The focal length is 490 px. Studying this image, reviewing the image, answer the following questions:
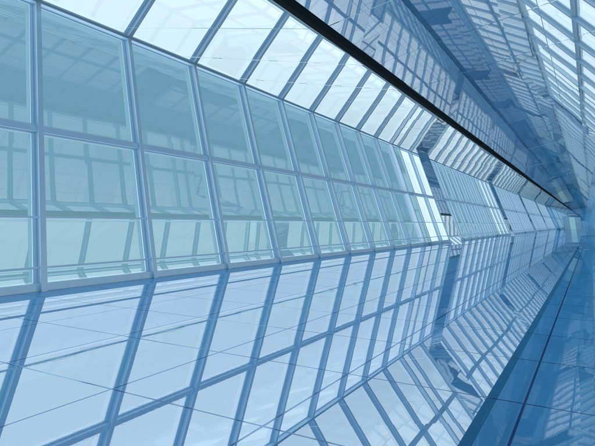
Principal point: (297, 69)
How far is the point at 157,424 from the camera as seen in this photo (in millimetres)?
2273

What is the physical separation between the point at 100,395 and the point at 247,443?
40.8 inches

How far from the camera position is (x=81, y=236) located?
5071 cm

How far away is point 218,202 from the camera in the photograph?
10315 mm

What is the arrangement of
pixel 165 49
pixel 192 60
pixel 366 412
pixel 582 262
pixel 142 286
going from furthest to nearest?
pixel 582 262
pixel 192 60
pixel 165 49
pixel 142 286
pixel 366 412

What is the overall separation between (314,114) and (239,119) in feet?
97.7

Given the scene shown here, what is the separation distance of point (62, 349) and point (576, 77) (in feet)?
37.5

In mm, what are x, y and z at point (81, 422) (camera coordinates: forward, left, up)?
(2291, 1008, -1643)

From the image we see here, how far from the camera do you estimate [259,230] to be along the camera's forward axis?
39494 millimetres

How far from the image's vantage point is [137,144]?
908 cm

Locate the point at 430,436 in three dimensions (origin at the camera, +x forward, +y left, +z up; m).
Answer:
(2.18, -0.59, -1.62)

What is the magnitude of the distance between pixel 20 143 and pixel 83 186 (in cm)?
971

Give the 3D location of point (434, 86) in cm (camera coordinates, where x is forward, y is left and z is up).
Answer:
(1033, -288, -36)

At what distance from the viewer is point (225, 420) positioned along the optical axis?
7.63 ft

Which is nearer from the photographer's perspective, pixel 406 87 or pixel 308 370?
pixel 308 370

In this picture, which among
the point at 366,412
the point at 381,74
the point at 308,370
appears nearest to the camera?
the point at 366,412

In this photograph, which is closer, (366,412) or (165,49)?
(366,412)

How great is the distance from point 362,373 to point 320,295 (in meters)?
3.41

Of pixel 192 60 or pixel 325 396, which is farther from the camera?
pixel 192 60

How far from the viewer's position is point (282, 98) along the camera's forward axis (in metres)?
14.7

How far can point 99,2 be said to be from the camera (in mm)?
7759

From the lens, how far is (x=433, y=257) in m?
13.5

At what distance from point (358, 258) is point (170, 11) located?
28.3 ft
